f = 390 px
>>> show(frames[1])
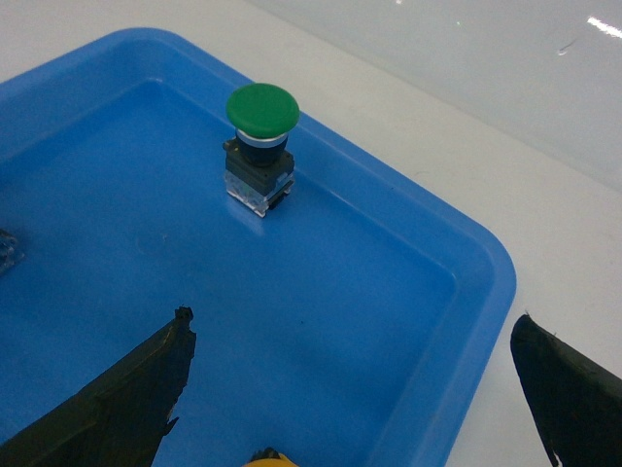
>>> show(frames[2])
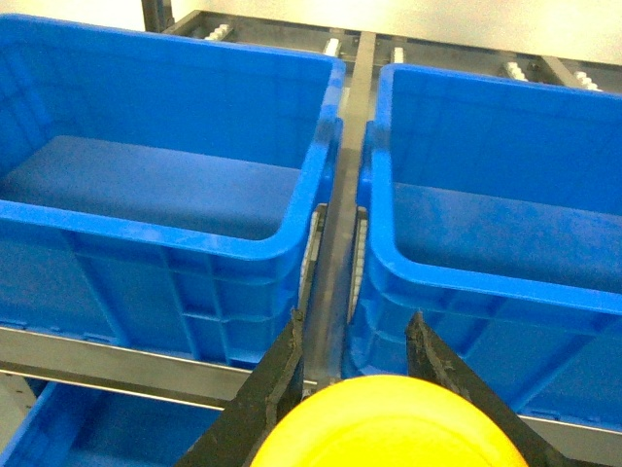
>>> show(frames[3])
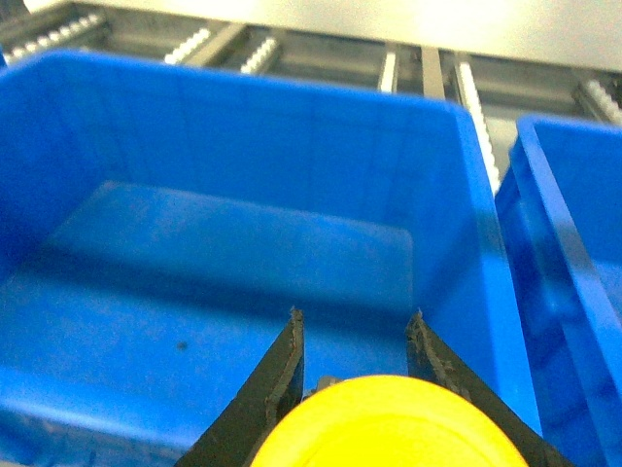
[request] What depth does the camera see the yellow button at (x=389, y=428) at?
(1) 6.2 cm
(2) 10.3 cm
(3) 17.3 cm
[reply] (1)
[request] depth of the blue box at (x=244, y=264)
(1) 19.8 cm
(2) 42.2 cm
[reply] (2)
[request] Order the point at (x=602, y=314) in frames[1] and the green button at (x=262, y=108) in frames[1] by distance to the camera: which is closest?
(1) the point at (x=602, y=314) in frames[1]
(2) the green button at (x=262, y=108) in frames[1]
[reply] (2)
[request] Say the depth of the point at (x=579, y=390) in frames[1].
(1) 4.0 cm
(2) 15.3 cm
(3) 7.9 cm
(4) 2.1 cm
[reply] (3)
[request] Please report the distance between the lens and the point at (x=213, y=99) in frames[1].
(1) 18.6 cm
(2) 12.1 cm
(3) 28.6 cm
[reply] (3)
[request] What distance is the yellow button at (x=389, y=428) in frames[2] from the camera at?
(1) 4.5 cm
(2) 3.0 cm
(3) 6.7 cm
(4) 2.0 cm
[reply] (3)
